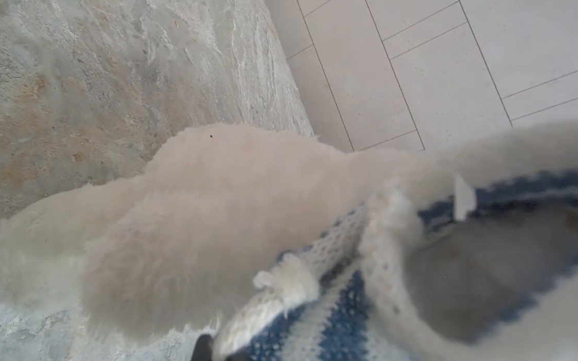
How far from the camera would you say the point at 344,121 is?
77.4cm

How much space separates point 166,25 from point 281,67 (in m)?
0.312

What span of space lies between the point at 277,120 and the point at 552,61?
1.447 ft

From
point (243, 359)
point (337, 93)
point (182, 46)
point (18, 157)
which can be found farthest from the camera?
point (337, 93)

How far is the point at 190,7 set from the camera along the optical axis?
0.454 meters

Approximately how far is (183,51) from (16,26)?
0.205m

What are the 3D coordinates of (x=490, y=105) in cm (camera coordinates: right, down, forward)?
(33.8, -12.4, 67.8)

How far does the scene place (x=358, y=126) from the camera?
0.767 meters

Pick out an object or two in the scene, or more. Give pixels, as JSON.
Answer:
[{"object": "shirt", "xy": [356, 359]}]

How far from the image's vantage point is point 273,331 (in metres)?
0.092

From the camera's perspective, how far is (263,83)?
1.933 ft

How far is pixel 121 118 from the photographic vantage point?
29.9cm

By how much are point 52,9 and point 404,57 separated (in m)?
0.618

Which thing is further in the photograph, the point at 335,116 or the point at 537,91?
the point at 335,116

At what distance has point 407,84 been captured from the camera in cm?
71.6

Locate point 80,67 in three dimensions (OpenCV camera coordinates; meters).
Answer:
(-0.186, -0.093, 0.273)

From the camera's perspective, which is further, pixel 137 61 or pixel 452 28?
pixel 452 28

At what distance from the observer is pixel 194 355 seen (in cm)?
8.3
